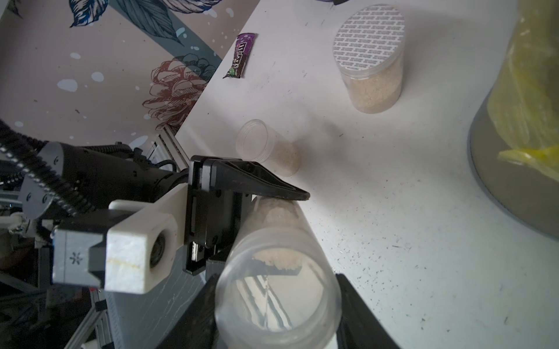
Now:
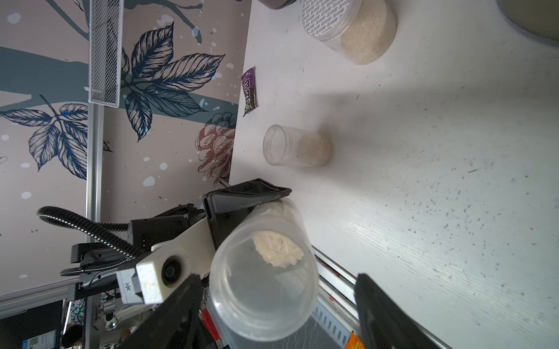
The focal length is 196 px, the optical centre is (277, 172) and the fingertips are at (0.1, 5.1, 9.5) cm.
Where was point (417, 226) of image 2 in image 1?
[338, 267]
